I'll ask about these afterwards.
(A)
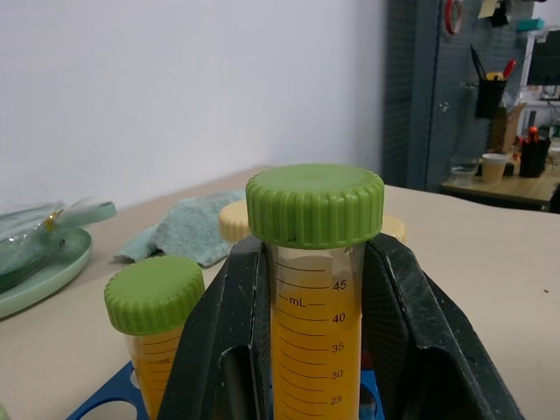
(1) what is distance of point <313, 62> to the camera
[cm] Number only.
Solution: 83.7
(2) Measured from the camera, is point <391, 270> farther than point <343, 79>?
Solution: nope
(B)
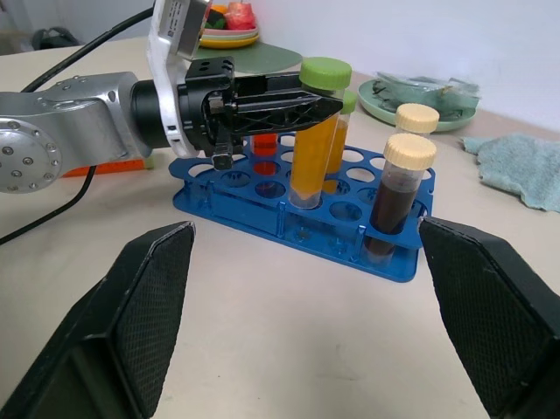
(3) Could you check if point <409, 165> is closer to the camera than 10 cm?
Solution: nope
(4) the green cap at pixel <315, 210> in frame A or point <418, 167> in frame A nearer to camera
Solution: green cap at pixel <315, 210> in frame A
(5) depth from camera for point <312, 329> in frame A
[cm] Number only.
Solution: 8.7
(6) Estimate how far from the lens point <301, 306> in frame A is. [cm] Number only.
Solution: 8.5
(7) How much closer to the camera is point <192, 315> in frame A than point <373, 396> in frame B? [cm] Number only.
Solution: 14.8
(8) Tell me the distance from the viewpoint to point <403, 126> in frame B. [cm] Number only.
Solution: 27.9
